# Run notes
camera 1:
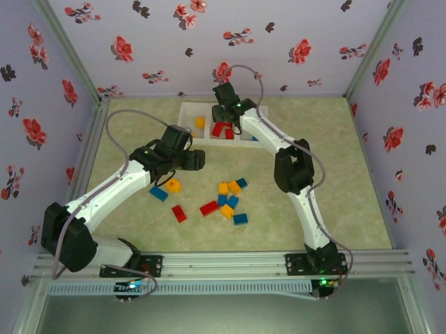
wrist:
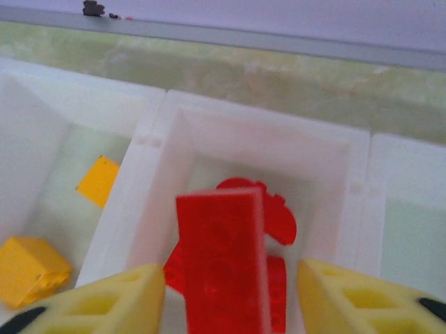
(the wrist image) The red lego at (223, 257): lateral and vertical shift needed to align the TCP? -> The end effector points straight at the red lego at (223, 257) after shifting 0.2 centimetres left and 1.5 centimetres up.
